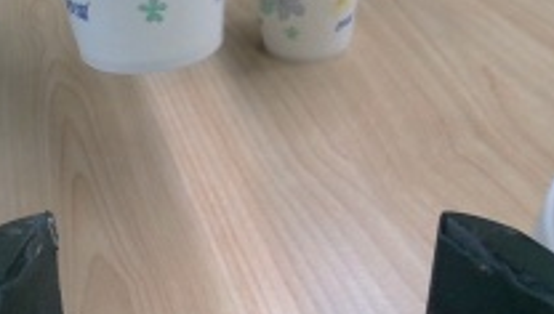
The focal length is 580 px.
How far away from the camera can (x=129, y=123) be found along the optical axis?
1.062 feet

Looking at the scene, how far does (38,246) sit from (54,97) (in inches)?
11.22

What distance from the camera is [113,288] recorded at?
0.798ft

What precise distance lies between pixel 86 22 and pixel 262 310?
5.08 inches

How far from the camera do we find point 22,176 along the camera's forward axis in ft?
0.978

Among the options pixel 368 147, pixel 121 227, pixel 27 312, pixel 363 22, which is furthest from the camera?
pixel 363 22

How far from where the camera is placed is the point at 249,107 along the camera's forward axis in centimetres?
32.6

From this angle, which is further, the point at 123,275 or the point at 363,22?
the point at 363,22

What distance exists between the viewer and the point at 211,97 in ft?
1.099

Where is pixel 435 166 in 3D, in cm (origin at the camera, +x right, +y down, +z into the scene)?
(7.3, 0.5, 28.5)

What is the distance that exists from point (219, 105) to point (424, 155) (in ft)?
0.371

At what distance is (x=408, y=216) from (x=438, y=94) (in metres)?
0.088

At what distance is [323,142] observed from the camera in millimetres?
302

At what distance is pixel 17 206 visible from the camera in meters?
0.283

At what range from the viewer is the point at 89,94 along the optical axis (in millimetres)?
347

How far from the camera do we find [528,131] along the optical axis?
0.298 metres

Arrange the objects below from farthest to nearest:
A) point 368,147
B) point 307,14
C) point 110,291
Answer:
point 307,14
point 368,147
point 110,291

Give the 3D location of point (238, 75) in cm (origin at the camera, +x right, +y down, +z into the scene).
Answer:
(-2.4, -4.7, 34.8)

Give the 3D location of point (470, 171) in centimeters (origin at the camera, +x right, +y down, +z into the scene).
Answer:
(8.8, 0.8, 28.1)

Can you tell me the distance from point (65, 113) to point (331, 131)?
0.512ft

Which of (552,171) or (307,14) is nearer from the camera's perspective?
(552,171)

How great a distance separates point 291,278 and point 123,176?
107mm

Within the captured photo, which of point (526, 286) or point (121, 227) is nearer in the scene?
point (526, 286)
